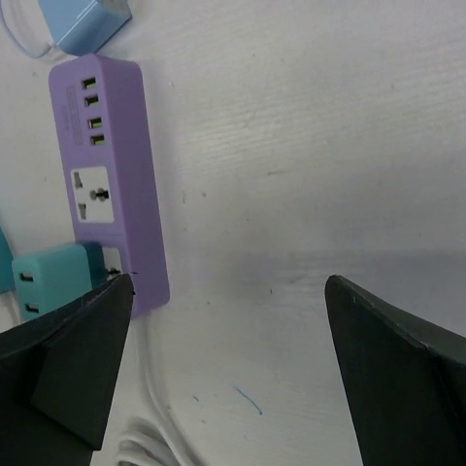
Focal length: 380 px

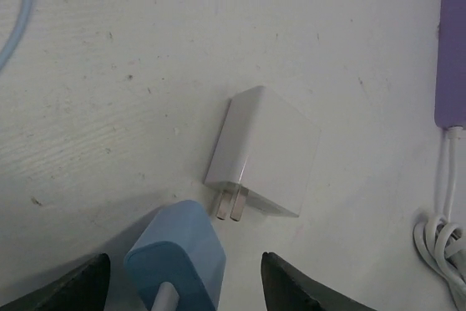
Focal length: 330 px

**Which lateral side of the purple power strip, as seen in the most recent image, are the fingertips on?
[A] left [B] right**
A

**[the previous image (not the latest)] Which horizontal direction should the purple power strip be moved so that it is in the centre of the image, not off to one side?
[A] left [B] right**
B

